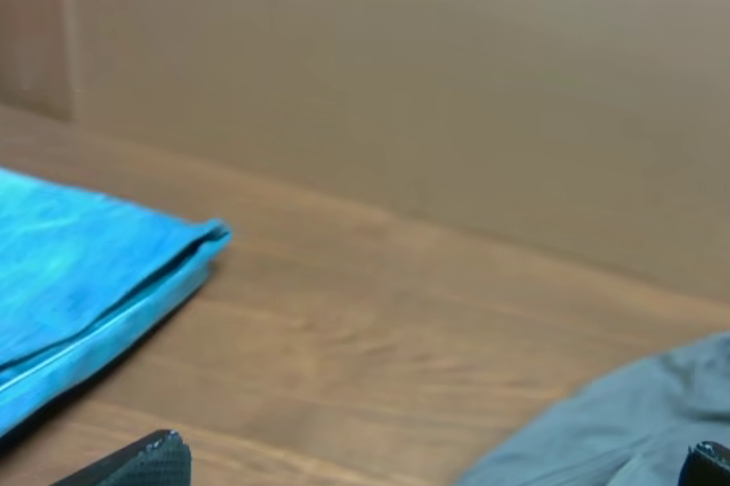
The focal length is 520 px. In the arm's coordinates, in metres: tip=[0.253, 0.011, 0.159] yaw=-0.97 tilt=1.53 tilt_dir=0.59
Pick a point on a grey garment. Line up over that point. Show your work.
Grey garment: at (679, 421)
Spot straight below the gripper: below the image
Gap right in the image ≈ 0.214 m
Gap up in the image ≈ 0.206 m
Image right, in the arm's axes = (cos(yaw), sin(yaw)) = (cos(-0.97), sin(-0.97)) = (0.565, -0.825)
Image up, in the arm's axes = (-sin(yaw), cos(yaw)) = (0.825, 0.565)
Move = gap right × image right + gap up × image up = 0.214 × (0.565, -0.825) + 0.206 × (0.825, 0.565) = (0.291, -0.060) m
Goal = tip + move = (0.253, 0.011) + (0.291, -0.060) = (0.544, -0.049) m
Length of the move = √(0.291² + (-0.060)²) = 0.297 m
Lined up already (within 0.02 m)? 0.297 ≥ 0.02, so no
